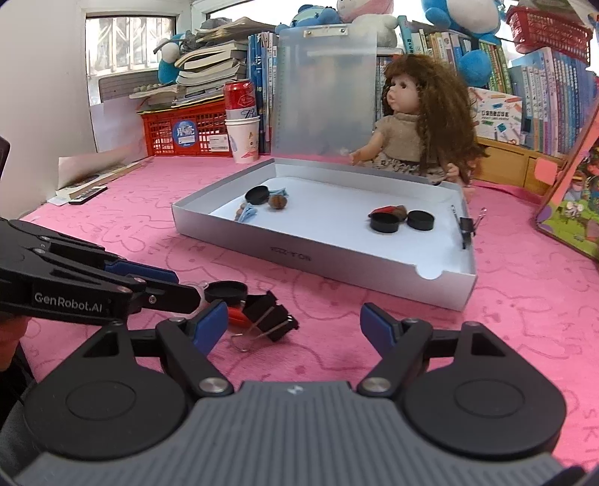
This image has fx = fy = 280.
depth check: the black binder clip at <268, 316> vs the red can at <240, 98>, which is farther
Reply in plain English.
It would be the red can.
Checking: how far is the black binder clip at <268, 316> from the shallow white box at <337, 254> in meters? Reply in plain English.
I get 0.077 m.
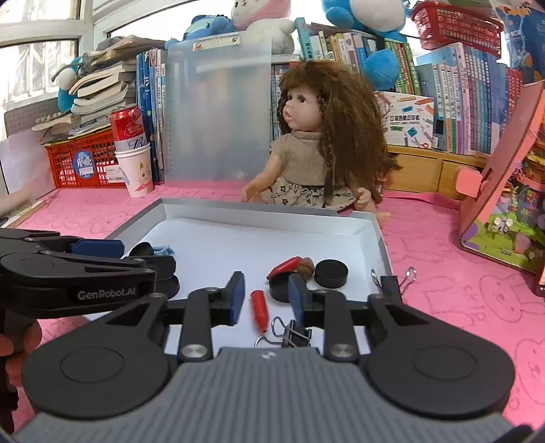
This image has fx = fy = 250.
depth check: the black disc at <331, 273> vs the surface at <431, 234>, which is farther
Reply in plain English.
It would be the surface at <431, 234>.
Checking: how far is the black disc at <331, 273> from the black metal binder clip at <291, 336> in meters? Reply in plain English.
I get 0.082 m.
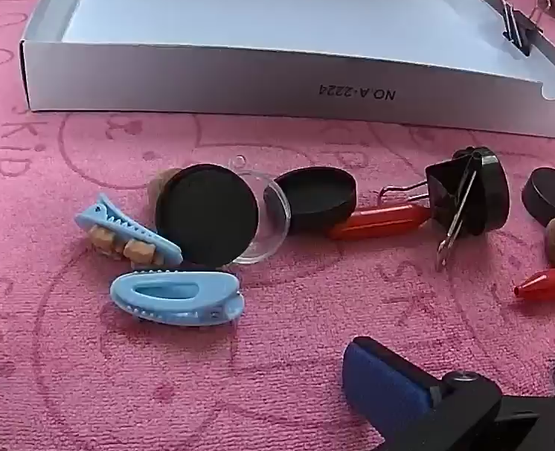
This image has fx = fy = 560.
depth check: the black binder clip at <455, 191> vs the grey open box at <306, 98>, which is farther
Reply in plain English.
It would be the grey open box.
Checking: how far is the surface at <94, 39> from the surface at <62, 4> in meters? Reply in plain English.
I get 0.032 m.
